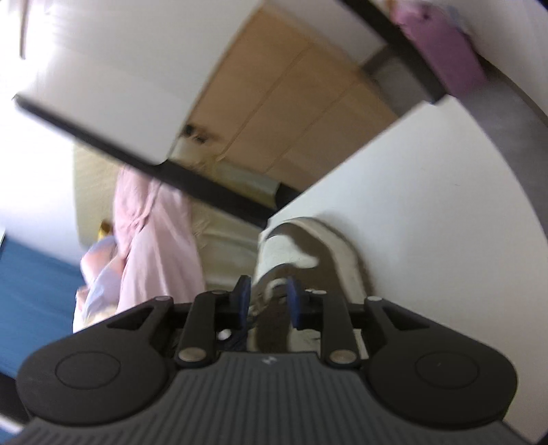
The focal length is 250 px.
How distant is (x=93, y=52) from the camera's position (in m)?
0.188

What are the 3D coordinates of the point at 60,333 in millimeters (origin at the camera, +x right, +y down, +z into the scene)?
(-2479, 1353, 2090)

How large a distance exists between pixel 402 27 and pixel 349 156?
0.422 m

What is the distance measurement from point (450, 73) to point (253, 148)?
1.988ft

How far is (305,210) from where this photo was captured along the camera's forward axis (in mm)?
338

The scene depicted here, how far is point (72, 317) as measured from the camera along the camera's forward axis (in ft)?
7.471

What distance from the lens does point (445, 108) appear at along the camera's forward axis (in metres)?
0.186

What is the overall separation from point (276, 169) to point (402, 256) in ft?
2.001

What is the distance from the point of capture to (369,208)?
243 mm

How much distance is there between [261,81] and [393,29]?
0.423 meters

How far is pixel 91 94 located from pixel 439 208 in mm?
396

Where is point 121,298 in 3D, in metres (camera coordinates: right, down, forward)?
(-0.384, 0.206, 0.577)

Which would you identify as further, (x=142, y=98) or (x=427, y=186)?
(x=142, y=98)

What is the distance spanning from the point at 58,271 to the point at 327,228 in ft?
11.441

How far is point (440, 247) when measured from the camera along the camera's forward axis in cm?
16.5

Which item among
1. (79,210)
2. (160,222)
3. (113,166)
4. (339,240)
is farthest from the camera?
(79,210)

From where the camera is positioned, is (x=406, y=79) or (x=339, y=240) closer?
(x=339, y=240)

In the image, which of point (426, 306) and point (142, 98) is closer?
point (426, 306)

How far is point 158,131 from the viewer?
287mm

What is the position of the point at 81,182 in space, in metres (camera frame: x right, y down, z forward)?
(-1.085, -0.225, 1.199)

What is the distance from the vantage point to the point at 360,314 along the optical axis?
0.285 feet

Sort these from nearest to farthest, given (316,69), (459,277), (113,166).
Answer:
1. (459,277)
2. (316,69)
3. (113,166)

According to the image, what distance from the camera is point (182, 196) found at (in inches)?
27.88
